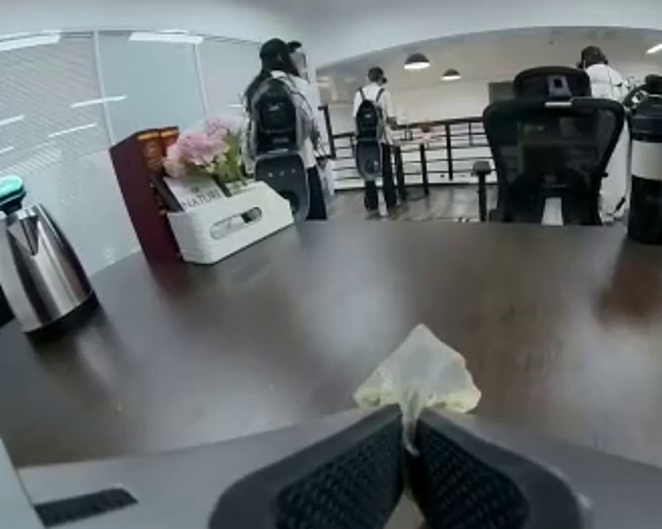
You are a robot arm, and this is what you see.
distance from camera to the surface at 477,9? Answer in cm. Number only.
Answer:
293.0
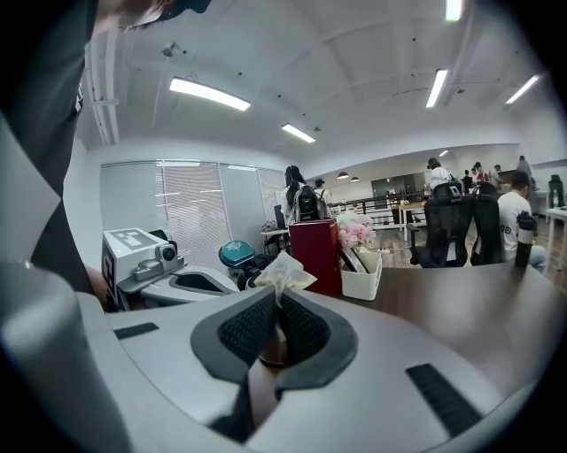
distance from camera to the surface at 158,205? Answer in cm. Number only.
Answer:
180.1
